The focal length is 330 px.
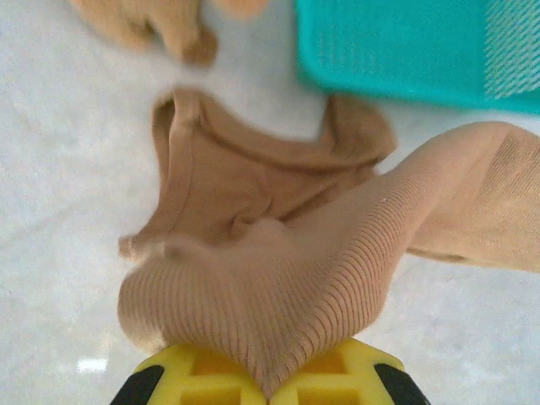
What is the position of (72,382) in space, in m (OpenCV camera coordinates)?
(-0.196, 0.182, 0.334)

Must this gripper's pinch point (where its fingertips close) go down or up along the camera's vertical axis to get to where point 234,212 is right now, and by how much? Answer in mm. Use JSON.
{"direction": "up", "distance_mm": 26}

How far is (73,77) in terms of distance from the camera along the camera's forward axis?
0.34 metres

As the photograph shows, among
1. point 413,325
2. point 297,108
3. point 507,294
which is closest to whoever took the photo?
point 297,108

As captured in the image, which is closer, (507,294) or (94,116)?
(94,116)

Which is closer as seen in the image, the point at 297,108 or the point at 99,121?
the point at 99,121

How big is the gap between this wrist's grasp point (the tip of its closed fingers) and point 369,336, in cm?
38.7

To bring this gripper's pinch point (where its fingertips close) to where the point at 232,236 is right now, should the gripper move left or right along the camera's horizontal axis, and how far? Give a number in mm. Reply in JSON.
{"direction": "left", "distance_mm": 36}

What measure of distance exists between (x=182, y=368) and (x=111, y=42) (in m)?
0.38

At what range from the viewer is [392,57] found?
1.455ft

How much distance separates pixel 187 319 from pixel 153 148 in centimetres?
32.8

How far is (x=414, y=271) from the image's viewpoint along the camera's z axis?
0.45 meters

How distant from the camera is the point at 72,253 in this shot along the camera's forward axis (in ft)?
1.10

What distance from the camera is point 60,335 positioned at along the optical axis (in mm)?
332

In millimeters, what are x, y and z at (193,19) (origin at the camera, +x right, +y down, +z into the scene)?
(-69, -177, 315)

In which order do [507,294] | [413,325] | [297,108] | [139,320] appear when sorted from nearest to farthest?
[139,320] → [297,108] → [413,325] → [507,294]

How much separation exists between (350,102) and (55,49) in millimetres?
329

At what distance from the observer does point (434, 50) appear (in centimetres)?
46.3

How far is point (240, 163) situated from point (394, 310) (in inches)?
11.11

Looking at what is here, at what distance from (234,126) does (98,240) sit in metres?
0.19

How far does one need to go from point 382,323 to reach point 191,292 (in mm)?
430

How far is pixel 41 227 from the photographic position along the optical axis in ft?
1.08

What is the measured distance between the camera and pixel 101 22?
1.046 feet

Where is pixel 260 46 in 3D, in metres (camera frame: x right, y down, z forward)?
(-0.006, -0.189, 0.397)

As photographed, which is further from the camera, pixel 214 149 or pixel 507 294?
pixel 507 294

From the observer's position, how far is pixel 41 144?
33.1 centimetres

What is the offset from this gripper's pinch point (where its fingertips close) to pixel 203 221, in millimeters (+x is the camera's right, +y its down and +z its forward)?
(-67, -16, 267)
